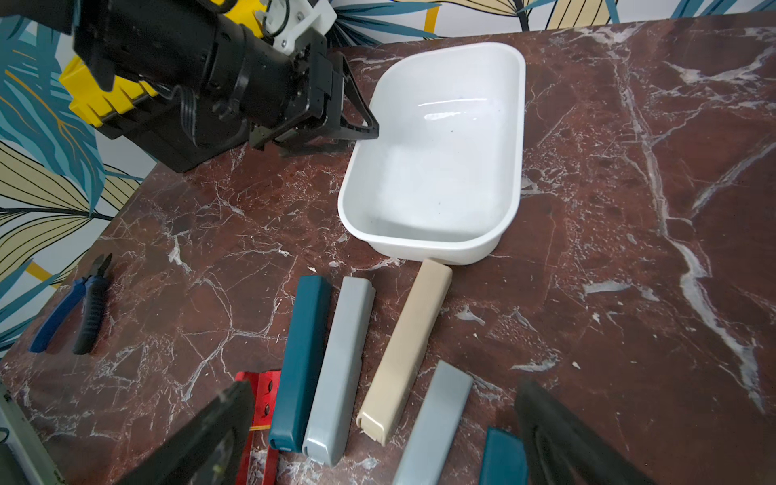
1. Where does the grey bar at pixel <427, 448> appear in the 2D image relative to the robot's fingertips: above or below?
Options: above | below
below
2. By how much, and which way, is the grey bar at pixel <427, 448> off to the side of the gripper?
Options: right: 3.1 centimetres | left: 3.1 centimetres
right: 3.1 centimetres
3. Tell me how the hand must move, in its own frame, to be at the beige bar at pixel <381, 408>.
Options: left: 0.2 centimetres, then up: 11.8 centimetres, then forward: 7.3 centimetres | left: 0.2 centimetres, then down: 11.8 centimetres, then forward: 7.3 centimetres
left: 0.2 centimetres, then down: 11.8 centimetres, then forward: 7.3 centimetres
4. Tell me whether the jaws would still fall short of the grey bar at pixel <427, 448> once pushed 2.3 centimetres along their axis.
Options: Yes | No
Yes
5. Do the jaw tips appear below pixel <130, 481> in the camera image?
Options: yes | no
no
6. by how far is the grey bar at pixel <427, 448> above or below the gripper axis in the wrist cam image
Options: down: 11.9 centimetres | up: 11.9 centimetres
down: 11.9 centimetres
